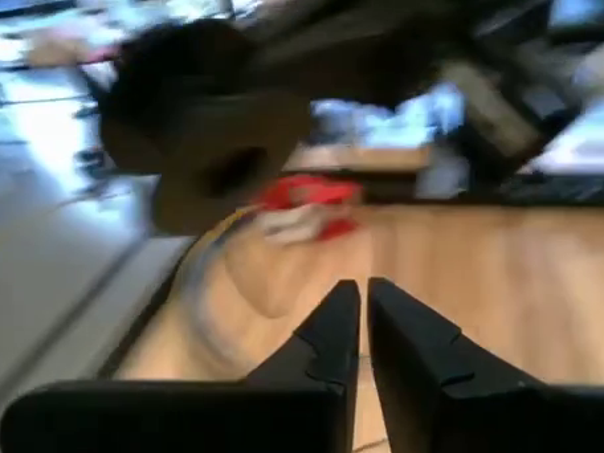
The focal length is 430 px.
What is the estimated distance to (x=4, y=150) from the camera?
11.683ft

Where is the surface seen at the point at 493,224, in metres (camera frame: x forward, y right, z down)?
(0.532, 0.241, -0.002)

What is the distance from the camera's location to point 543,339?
0.39 metres

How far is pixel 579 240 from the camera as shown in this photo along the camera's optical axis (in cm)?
48.1

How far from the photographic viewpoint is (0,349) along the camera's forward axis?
172.4cm

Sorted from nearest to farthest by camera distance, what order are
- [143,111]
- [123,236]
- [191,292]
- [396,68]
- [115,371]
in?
[143,111], [396,68], [115,371], [191,292], [123,236]

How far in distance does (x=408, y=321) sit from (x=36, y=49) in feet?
8.21

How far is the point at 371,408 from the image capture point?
1.202ft

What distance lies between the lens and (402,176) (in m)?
0.63

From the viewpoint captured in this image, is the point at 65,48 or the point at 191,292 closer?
the point at 191,292

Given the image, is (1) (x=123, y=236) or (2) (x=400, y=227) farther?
(1) (x=123, y=236)

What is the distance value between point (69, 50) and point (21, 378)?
57.00 inches

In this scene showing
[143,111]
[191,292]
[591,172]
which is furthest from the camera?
[591,172]

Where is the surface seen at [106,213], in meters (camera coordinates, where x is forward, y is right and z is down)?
(2.493, -1.125, -0.072)

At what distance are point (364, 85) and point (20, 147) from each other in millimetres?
4142

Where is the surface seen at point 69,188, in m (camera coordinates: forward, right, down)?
(2.827, -1.517, -0.246)

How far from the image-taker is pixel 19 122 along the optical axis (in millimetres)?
3910

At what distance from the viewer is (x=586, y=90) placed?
0.497ft

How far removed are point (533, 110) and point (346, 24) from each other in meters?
0.08

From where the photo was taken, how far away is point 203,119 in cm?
14.0

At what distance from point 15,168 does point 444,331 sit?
3.85m

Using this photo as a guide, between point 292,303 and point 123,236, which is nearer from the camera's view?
point 292,303

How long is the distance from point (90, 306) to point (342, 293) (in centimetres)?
200.3
